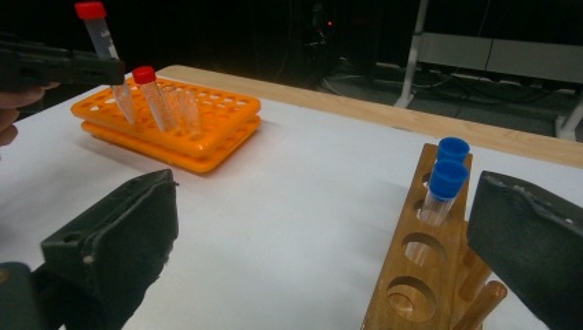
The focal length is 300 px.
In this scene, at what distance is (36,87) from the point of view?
242 mm

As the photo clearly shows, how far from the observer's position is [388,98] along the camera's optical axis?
179.7cm

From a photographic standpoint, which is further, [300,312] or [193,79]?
[193,79]

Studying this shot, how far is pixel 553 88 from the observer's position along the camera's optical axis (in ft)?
5.547

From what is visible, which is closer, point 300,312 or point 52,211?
point 300,312

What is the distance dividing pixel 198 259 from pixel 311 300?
10.5cm

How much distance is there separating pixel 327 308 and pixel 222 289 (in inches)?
3.36

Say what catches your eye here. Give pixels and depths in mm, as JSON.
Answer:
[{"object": "wooden rack", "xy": [420, 274], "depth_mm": 150}]

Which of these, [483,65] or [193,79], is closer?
[193,79]

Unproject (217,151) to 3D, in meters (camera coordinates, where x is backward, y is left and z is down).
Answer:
(-0.351, 0.086, -0.015)

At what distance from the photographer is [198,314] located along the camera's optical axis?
22.6 cm

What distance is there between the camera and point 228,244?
0.274m

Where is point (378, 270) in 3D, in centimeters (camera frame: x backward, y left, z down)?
(-24.6, -7.3, 8.7)

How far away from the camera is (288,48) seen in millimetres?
1557

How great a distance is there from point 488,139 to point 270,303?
372 mm

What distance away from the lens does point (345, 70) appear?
2.143 m

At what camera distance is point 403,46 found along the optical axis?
6.515 feet
